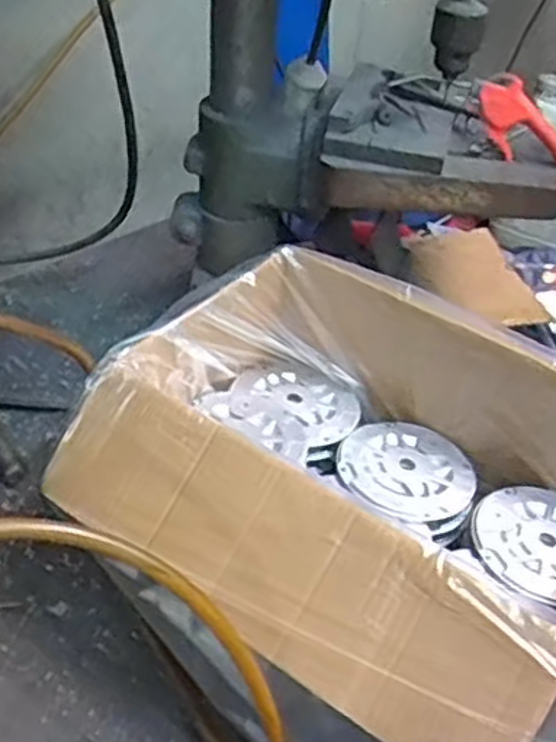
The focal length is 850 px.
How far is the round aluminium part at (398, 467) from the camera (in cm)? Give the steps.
Opposite edges: (343, 440), (472, 505)
Actual span ~ 14.2 cm
Span in the image = sqrt((472 - 343)**2 + (505 - 440)**2) = 144 px
Distance = focal length * actual span / span in the image = 850 * 14.2 / 144 = 83.8 cm
